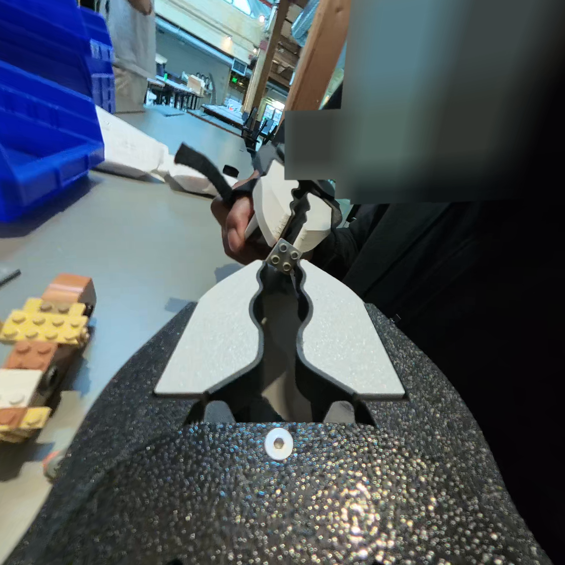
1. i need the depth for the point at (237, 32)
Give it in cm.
~472.9cm
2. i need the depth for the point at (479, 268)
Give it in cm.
~18.9cm
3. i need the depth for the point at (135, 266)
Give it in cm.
~25.1cm
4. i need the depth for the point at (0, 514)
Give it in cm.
~10.0cm
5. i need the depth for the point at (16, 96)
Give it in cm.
~30.7cm
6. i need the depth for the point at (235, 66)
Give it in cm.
~499.3cm
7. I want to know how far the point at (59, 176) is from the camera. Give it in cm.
~25.9cm
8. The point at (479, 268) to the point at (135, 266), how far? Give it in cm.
~31.9cm
